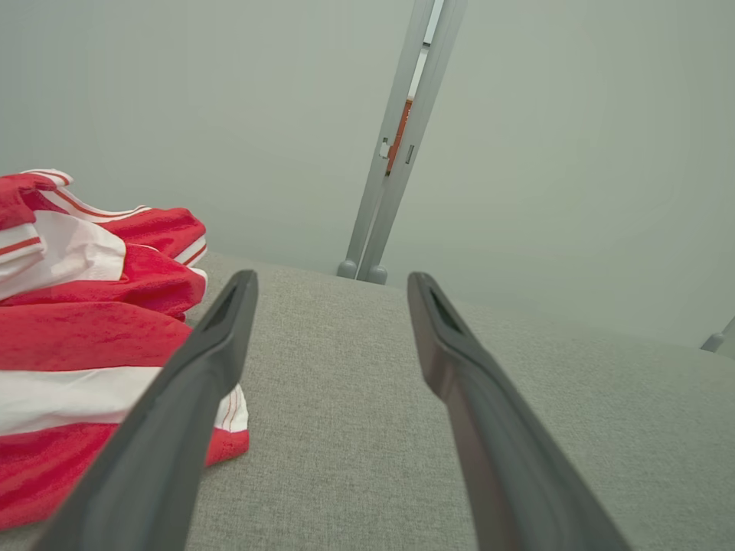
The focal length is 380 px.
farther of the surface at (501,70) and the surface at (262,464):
surface at (501,70)
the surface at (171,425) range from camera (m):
0.060
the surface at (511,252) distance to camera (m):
0.846
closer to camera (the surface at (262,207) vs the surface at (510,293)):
surface at (262,207)
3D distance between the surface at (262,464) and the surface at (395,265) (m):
0.635
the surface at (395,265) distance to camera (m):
0.833
